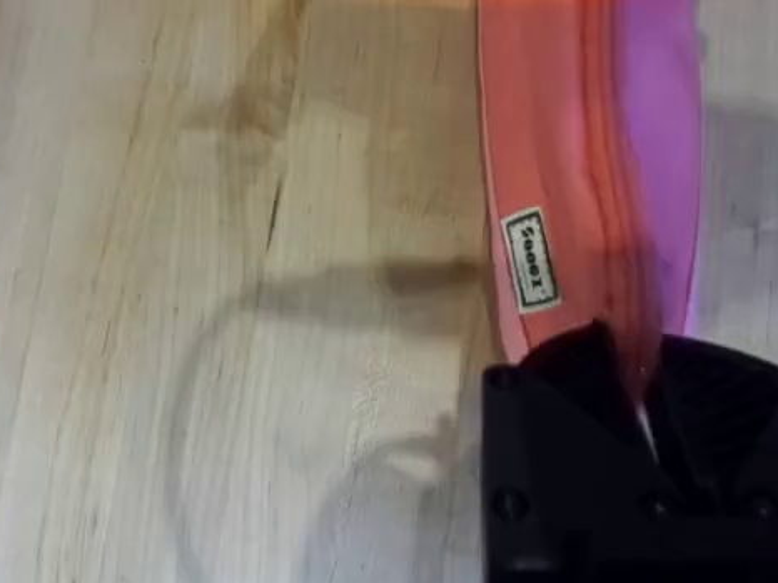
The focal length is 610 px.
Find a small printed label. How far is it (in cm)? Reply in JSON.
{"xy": [528, 283], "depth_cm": 21.5}
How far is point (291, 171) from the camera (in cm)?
26.4
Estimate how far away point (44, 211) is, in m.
0.259
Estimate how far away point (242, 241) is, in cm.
26.0
